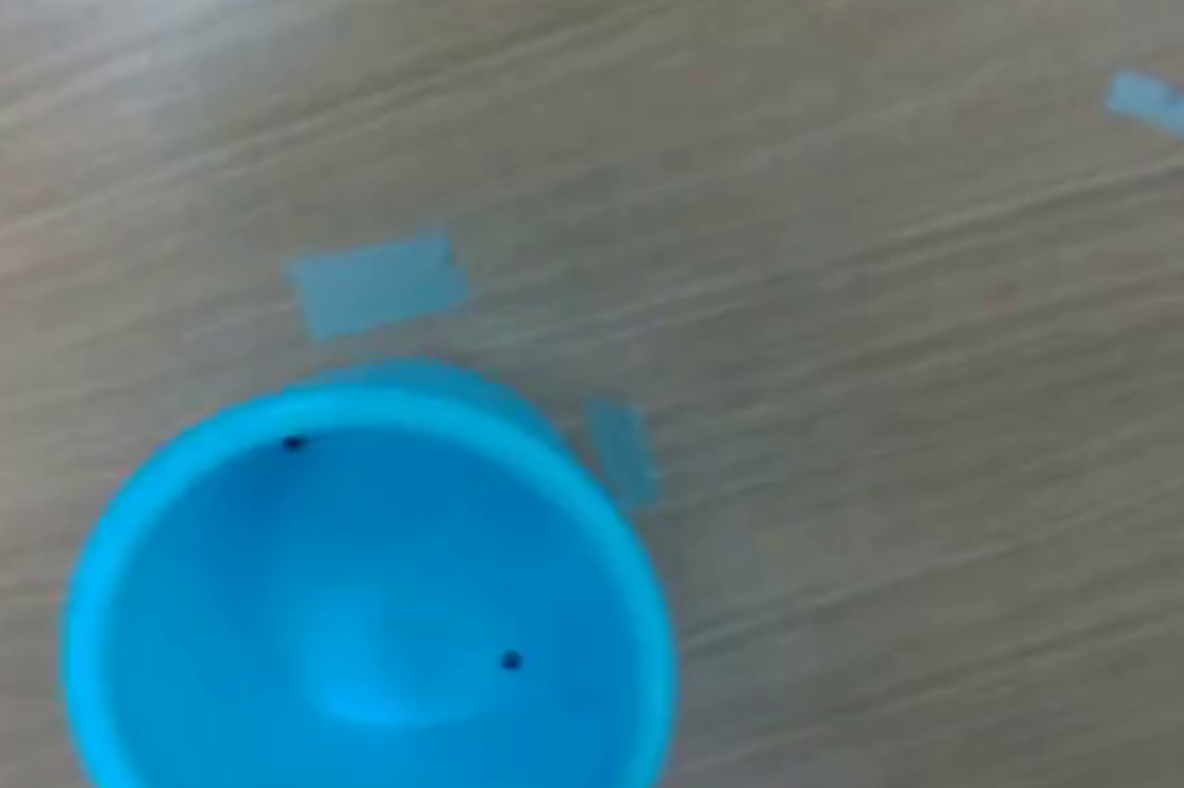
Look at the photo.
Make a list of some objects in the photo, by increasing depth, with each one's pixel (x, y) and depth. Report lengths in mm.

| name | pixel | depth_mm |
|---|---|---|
| blue tape piece | [1145, 96] | 252 |
| blue tape piece | [359, 290] | 263 |
| blue tape piece | [618, 432] | 272 |

